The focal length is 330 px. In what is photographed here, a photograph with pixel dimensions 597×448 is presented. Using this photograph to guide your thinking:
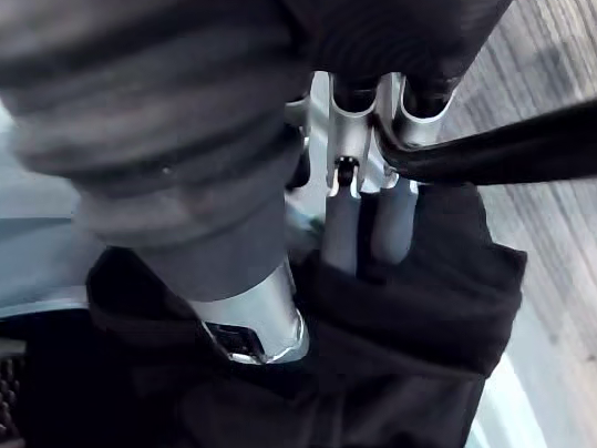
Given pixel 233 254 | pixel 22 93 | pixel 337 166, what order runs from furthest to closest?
pixel 337 166, pixel 233 254, pixel 22 93

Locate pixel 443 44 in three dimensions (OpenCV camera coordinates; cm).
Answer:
(2.6, -3.2, 6.1)

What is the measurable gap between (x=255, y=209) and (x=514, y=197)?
0.387 meters

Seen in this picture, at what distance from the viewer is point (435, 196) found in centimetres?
14.7

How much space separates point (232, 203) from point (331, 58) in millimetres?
34

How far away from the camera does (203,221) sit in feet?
0.220

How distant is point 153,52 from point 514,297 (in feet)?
0.486

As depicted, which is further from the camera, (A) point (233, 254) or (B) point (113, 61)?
(A) point (233, 254)

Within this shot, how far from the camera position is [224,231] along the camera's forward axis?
0.071m

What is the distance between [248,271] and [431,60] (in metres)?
0.065

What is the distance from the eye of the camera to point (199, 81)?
0.060m

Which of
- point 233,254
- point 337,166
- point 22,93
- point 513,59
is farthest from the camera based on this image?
point 513,59

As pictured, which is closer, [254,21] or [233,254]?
[254,21]

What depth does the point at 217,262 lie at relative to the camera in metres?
0.078

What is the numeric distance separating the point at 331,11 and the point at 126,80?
0.037 m

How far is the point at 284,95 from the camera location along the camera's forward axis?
70mm

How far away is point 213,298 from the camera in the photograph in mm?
98

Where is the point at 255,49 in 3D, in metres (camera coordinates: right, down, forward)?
(-0.008, -0.031, 0.064)

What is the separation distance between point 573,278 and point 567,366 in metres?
0.142

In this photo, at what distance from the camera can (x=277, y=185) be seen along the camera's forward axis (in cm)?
8.0

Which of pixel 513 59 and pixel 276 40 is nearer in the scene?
pixel 276 40

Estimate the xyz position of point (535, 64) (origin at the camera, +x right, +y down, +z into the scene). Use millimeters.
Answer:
(212, -141, 301)

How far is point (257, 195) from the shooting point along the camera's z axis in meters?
0.069
